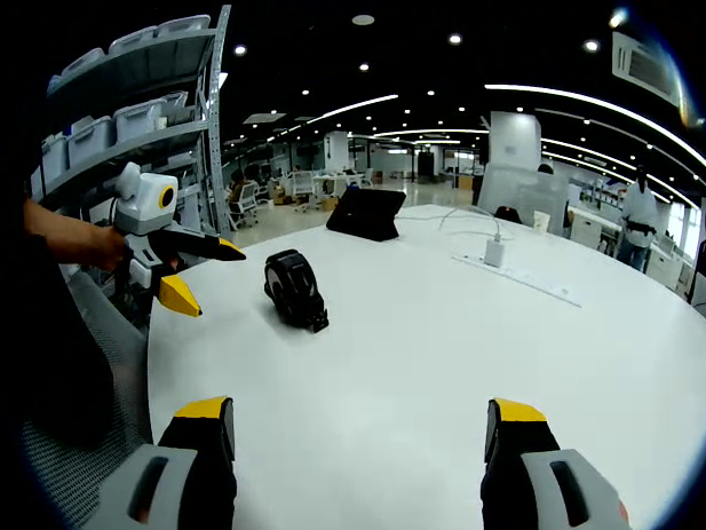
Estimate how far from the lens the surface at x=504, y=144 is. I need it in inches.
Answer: 149.2
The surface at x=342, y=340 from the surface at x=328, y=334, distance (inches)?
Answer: 0.8
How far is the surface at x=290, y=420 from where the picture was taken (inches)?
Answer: 6.8
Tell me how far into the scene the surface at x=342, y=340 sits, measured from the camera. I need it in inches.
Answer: 10.7
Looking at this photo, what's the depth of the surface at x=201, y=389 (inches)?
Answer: 7.8
